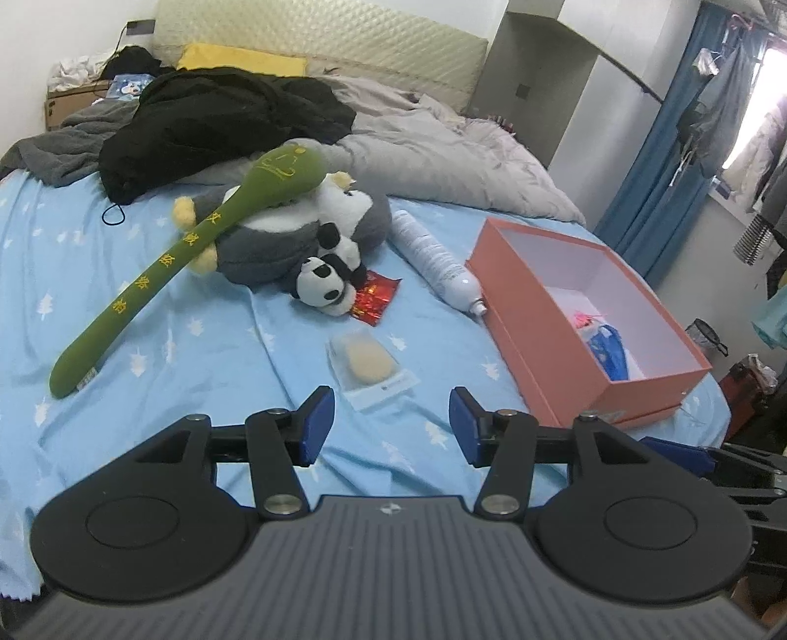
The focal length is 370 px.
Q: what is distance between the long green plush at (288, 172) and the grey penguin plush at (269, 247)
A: approx. 99 millimeters
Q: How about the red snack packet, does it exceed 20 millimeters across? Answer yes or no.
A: yes
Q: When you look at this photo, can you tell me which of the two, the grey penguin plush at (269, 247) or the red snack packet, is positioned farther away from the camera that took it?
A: the red snack packet
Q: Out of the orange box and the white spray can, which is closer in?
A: the orange box
